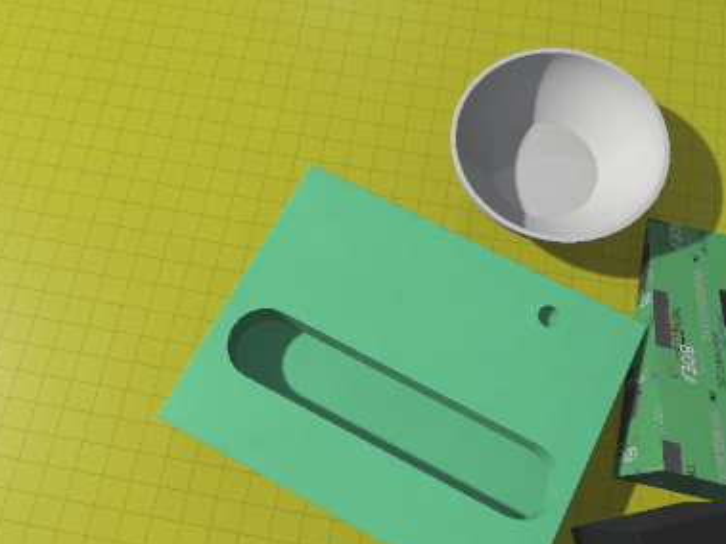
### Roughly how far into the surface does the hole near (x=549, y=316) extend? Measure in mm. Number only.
4

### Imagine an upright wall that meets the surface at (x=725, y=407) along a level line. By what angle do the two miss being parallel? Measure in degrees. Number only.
68

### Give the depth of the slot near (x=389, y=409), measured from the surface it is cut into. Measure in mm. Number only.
18

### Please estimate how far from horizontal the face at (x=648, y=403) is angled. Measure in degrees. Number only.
90

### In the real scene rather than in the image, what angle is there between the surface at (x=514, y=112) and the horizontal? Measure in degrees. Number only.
38

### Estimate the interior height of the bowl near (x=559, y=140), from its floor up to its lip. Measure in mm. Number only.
25

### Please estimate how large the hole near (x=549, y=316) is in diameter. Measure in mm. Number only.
10

